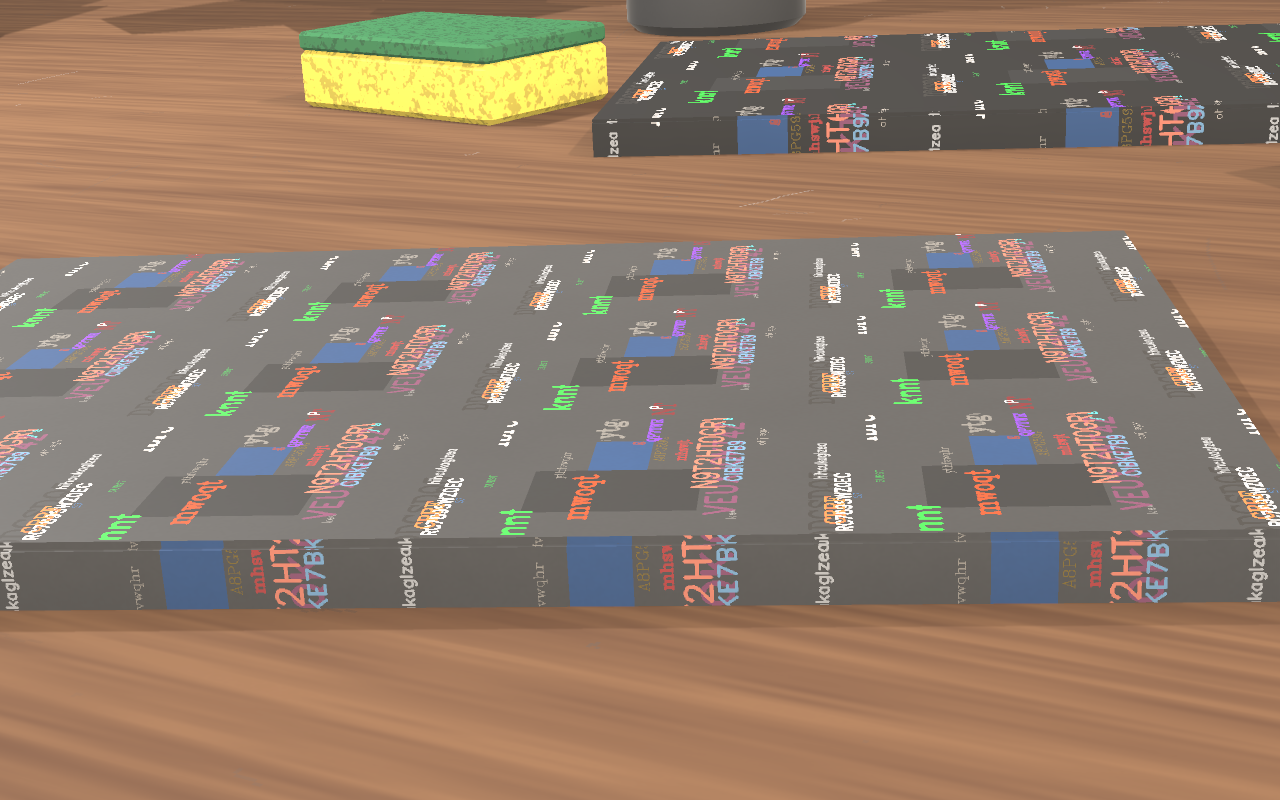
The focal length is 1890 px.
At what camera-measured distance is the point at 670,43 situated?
0.681 meters

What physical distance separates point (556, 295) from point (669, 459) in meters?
0.096

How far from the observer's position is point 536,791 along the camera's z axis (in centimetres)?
20.4

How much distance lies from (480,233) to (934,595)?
0.235 m

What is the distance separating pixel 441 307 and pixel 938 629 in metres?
0.149

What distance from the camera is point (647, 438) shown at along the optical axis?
0.925ft

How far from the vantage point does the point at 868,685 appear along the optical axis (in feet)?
0.735

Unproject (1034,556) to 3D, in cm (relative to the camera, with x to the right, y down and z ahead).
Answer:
(5.0, 2.0, 24.1)

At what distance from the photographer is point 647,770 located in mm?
207

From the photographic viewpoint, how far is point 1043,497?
252 millimetres

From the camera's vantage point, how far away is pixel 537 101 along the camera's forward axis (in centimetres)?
61.1

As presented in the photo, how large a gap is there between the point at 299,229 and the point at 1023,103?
0.206m

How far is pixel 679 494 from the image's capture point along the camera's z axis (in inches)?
10.21

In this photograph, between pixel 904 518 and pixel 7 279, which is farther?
pixel 7 279

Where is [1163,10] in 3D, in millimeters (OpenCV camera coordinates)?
(217, -162, 784)

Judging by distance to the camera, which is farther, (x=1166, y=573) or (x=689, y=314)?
(x=689, y=314)

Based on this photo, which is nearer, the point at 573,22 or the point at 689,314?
the point at 689,314

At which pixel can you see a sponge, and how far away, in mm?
(455, 66), 600 mm
